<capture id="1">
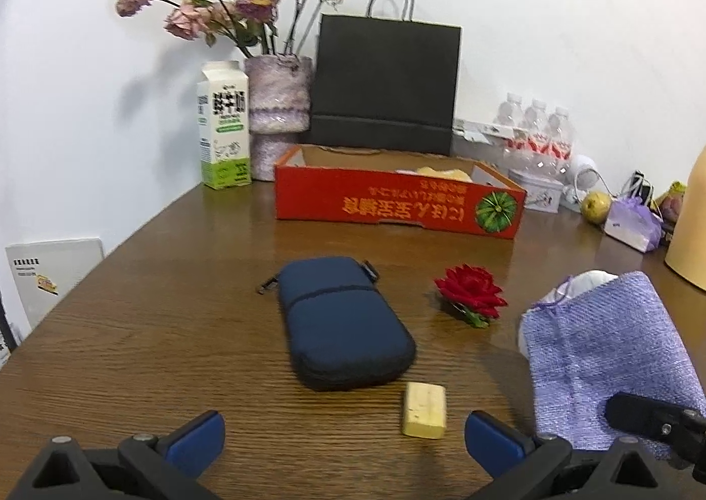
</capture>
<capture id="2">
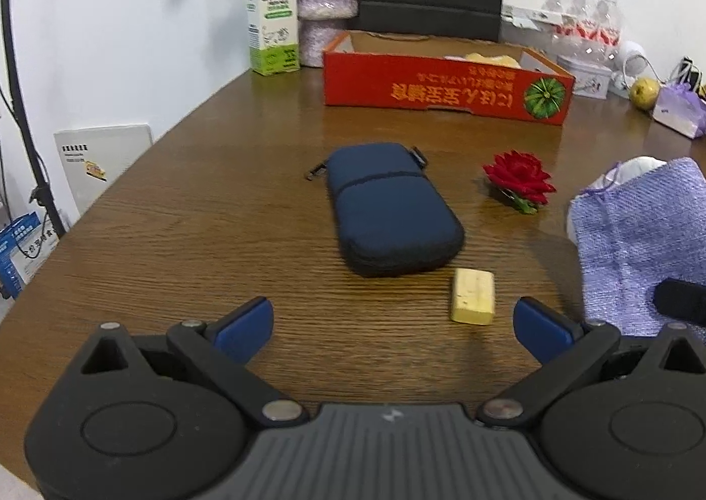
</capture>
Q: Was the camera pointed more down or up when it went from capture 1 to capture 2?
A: Down.
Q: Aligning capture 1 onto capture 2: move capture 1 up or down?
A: Up.
